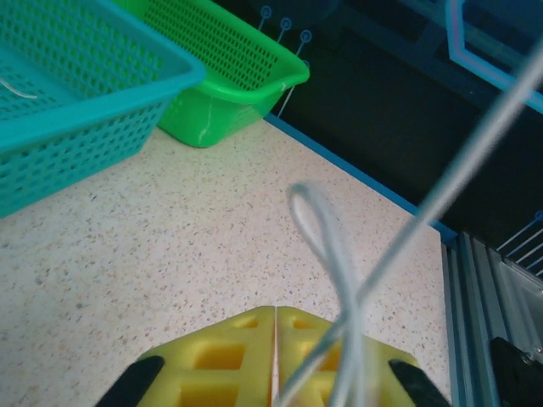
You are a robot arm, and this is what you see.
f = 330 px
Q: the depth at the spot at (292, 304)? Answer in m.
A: Depth: 0.288 meters.
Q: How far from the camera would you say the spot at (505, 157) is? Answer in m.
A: Maybe 0.474 meters.
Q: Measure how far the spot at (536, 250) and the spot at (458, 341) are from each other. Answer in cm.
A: Around 26.1 centimeters, point to point.
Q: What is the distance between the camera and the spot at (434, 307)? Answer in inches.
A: It's roughly 14.5 inches from the lens.
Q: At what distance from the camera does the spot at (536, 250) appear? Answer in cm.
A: About 51.7 centimeters.
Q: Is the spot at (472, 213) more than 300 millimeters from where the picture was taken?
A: yes
